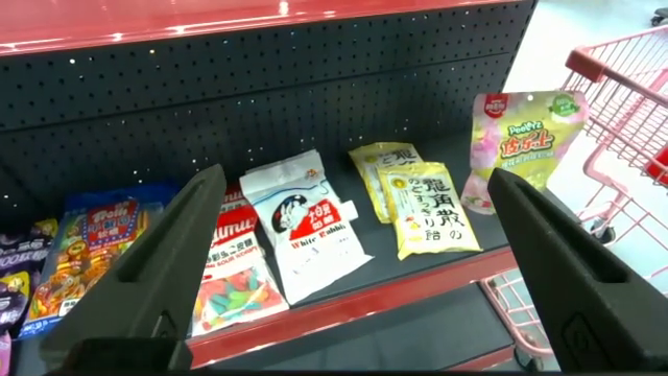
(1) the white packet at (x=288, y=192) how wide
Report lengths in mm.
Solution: 124 millimeters, roughly.
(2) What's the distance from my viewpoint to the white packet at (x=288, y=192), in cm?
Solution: Close to 55.3 centimeters.
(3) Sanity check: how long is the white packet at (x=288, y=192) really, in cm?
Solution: It measures roughly 21.5 centimeters.
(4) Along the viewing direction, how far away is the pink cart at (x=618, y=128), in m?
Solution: It's about 0.532 meters away.
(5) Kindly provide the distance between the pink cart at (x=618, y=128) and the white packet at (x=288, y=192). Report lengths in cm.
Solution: Somewhere around 53.0 centimeters.
